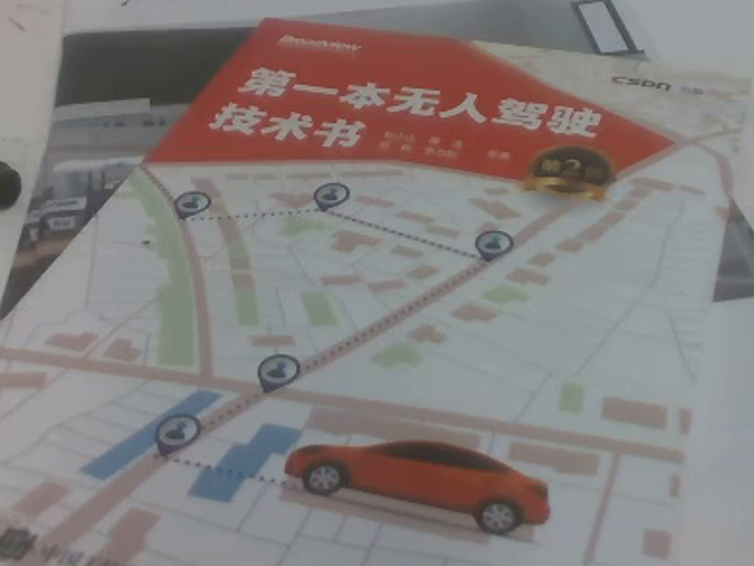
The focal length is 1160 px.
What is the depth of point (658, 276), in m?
0.324
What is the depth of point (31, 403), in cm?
29.4
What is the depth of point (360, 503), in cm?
26.6
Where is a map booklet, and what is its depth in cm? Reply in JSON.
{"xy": [318, 443], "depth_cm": 28.0}
